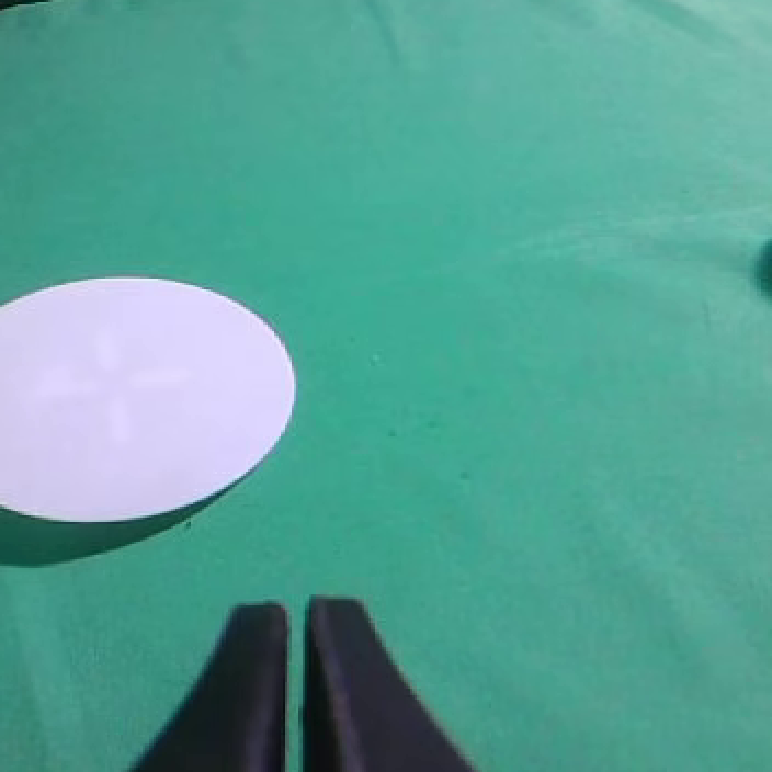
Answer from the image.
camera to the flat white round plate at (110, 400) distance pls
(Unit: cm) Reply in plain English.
The distance between the lens and the flat white round plate at (110, 400) is 34.5cm.
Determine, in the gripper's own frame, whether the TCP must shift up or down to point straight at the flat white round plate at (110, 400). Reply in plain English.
For pointing at the flat white round plate at (110, 400), the required vertical shift in the tool frame is down.
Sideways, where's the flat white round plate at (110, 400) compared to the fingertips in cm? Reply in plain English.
Taken left-right from the claw, the flat white round plate at (110, 400) is located 5.8cm to the left.
